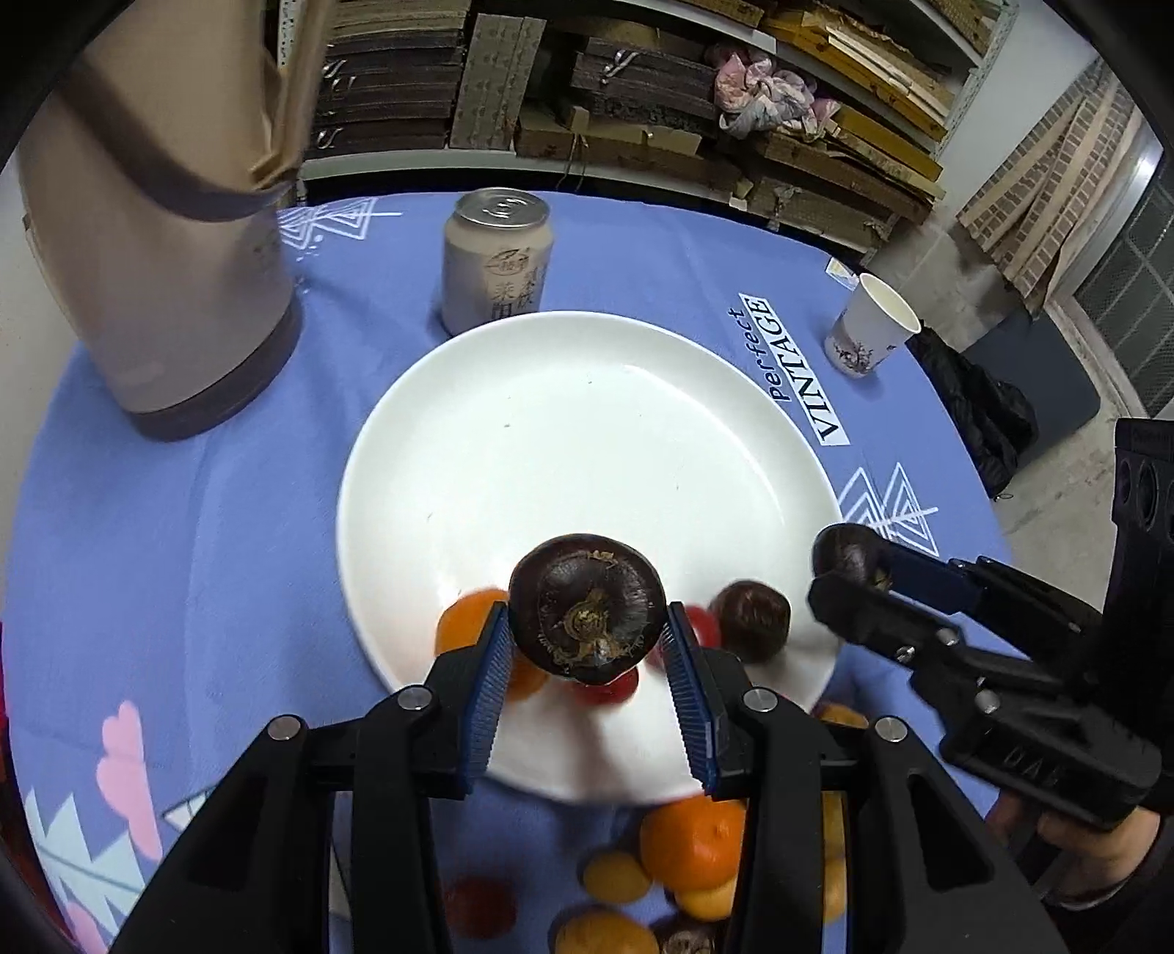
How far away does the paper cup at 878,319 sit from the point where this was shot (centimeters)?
30.7cm
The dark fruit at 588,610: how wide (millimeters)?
40mm
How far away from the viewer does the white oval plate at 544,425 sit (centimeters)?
25.0cm
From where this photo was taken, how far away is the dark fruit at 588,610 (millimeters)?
110mm
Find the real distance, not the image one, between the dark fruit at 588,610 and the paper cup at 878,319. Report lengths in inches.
14.4in
